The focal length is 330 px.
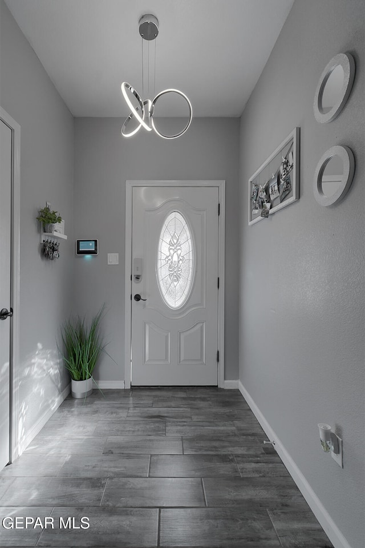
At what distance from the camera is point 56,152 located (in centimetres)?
284

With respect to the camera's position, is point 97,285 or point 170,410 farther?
point 97,285

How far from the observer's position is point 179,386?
3.36m

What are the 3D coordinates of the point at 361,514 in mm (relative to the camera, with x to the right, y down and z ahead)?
(662, 890, 1214)

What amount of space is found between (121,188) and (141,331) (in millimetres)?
1480

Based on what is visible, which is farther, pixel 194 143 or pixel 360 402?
pixel 194 143

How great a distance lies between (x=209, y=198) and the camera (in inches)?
132

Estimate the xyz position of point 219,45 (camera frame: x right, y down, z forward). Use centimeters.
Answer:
(26, -160, 229)

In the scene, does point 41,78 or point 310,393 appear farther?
point 41,78

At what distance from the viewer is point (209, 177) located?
3365 millimetres

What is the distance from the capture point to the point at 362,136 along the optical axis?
122cm

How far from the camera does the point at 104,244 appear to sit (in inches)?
131

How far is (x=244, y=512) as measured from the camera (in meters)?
1.59

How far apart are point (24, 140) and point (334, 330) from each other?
2.21 meters

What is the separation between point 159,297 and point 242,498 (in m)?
1.98

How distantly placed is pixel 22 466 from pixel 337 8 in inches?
114

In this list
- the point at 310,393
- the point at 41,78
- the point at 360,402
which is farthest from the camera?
the point at 41,78

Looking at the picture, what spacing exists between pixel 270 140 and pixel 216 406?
2.22 meters

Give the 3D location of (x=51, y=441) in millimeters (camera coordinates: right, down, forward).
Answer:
(-910, 1163, 2279)

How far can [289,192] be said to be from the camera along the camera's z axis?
1961 mm

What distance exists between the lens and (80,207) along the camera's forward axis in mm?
3328

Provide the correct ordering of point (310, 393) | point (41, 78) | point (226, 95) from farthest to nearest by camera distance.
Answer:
point (226, 95), point (41, 78), point (310, 393)

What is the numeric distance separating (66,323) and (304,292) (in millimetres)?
2259
